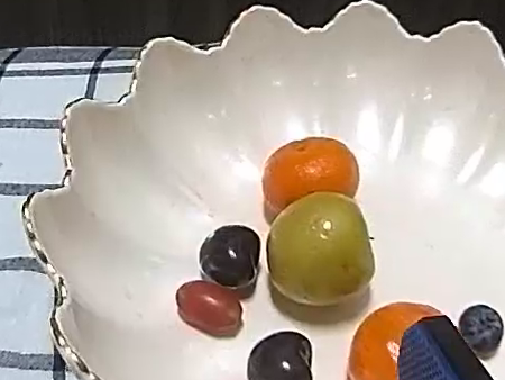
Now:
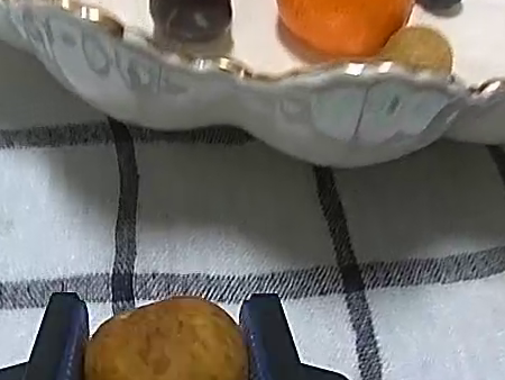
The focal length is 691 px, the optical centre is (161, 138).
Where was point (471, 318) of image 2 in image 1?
out of view
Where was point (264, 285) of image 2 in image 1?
out of view
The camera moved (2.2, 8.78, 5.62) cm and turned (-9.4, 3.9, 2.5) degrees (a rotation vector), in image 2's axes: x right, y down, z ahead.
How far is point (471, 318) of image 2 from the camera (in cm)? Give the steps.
Match in image 1: out of view, so can't triangulate
Depth by eye: about 16.2 cm
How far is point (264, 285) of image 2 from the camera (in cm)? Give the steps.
Match in image 1: out of view, so can't triangulate
Depth by eye: about 17.1 cm
